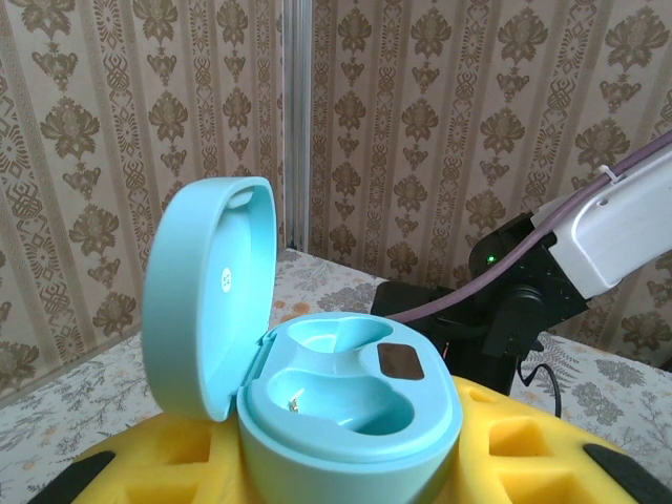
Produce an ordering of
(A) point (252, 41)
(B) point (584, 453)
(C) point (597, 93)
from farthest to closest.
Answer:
1. (A) point (252, 41)
2. (C) point (597, 93)
3. (B) point (584, 453)

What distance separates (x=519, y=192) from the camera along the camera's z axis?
66.9cm

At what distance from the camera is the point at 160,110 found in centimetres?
59.2

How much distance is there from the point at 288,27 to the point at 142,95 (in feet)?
1.078

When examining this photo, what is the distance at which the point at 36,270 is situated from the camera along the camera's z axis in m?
0.505

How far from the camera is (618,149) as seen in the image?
57.9cm

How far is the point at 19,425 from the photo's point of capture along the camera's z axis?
1.489 feet

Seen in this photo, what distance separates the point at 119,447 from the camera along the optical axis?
0.213ft

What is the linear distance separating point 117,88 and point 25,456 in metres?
0.442

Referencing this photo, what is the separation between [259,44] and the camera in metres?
0.718

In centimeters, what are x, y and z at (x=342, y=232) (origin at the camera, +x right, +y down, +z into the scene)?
(0.7, -4.4, 89.3)

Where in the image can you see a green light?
(489, 259)

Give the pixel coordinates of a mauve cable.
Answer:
[635, 158]

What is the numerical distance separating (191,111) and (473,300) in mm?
531

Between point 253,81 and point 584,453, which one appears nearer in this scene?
point 584,453

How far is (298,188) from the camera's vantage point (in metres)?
0.888

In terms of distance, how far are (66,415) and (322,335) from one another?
509mm

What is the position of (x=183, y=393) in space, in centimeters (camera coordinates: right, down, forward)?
(-2.4, 2.2, 6.2)

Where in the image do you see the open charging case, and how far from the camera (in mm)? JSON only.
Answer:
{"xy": [347, 389], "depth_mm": 78}

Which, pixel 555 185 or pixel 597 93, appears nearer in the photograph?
pixel 597 93
